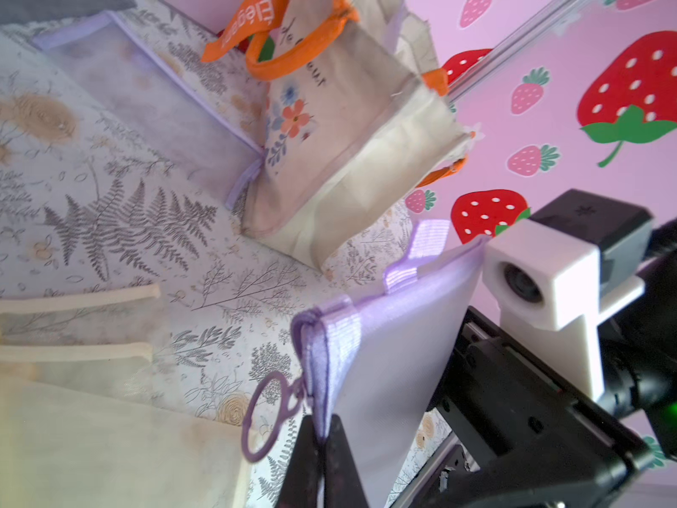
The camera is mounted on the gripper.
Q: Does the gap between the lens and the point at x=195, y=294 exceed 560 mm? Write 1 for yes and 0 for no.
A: 0
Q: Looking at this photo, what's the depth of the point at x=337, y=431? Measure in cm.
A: About 8.2 cm
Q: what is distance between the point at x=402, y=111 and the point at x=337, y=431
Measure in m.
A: About 0.253 m
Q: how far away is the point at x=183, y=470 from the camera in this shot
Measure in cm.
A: About 22.7 cm
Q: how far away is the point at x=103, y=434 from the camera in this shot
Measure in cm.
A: About 20.0 cm
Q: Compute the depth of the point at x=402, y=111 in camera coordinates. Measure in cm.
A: About 26.2 cm
